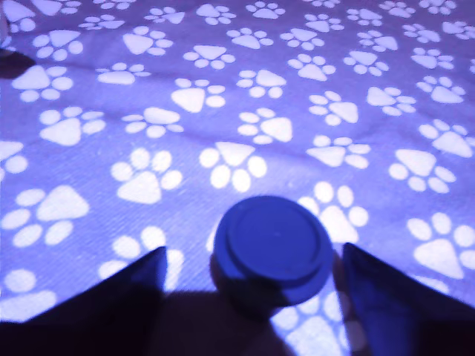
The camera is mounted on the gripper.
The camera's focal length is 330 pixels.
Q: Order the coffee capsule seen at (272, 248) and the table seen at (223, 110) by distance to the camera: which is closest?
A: the coffee capsule
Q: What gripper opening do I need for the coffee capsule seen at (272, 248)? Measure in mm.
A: about 35 mm
